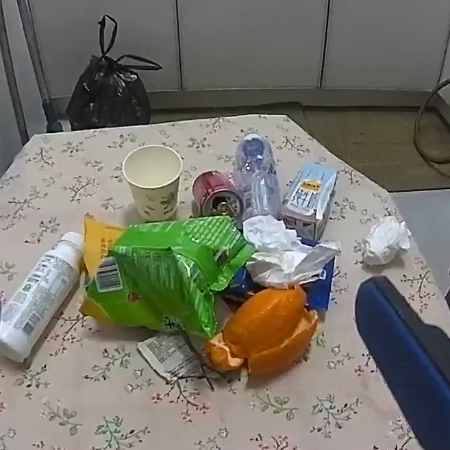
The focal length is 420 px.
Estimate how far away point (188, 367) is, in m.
0.373
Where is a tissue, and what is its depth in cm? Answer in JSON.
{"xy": [283, 261], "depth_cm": 39.7}
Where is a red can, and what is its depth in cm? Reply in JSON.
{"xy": [214, 193], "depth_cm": 47.1}
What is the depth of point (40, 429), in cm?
32.5
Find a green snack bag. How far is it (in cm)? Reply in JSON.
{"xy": [161, 274], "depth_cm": 36.7}
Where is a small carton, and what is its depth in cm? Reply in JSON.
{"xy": [305, 209], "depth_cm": 50.1}
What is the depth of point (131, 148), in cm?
66.4
